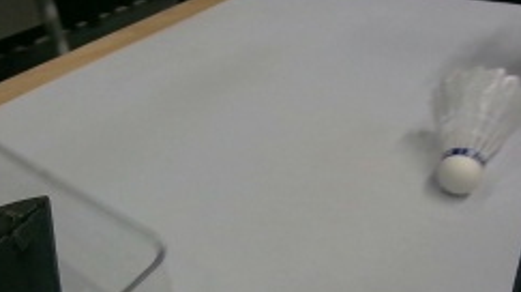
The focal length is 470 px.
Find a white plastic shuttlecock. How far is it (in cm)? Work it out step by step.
Location: (481, 97)
Endpoints: (436, 130), (511, 130)
Apparent size = 511 - 436 = 75 px
True size ≈ 4.7 cm
Depth = focal length · true size / apparent size = 470 · 4.7 / 75 = 29.5 cm
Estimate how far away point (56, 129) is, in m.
0.392
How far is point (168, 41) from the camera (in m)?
0.525
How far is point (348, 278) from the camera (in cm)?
25.2
